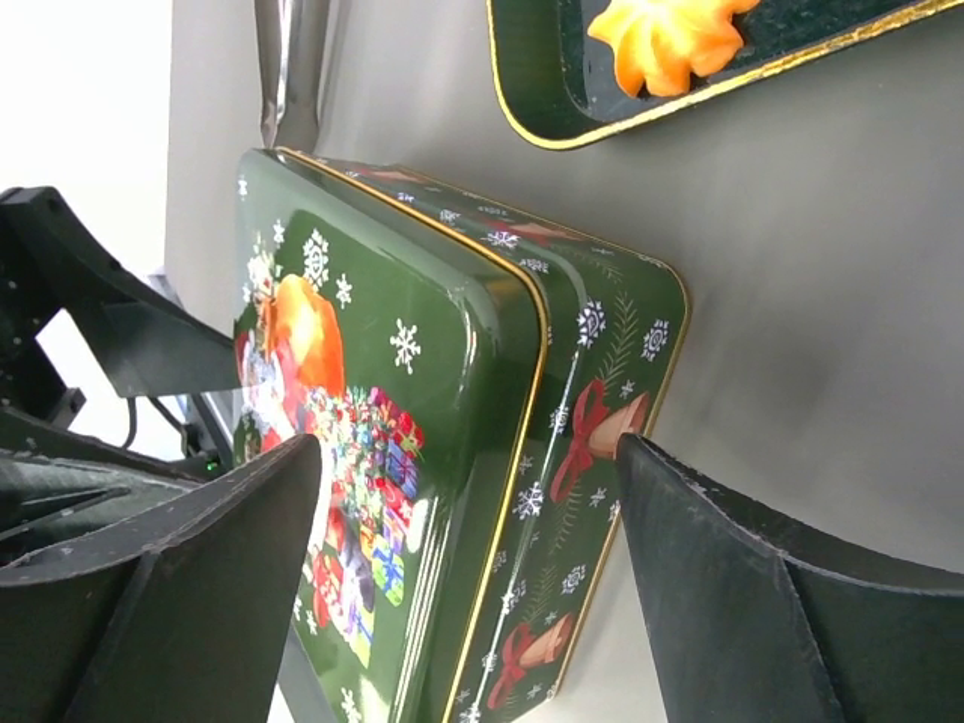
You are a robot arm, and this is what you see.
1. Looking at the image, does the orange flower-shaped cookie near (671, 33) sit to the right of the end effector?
yes
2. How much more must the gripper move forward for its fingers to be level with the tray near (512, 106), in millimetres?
Ignoring sideways offset, the tray near (512, 106) is ahead of the fingertips along the gripper's axis by 85 millimetres.
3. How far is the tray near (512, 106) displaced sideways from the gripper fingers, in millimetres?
Taken left-right from the claw, the tray near (512, 106) is located 13 millimetres right.
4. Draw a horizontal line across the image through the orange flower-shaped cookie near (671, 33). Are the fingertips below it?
Yes.
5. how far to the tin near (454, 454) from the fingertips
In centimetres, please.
Measured from the fingertips, the tin near (454, 454) is 2.0 centimetres away.
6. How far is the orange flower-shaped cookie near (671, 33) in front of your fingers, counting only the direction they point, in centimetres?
The approach depth from the fingertips to the orange flower-shaped cookie near (671, 33) is about 7.0 centimetres.
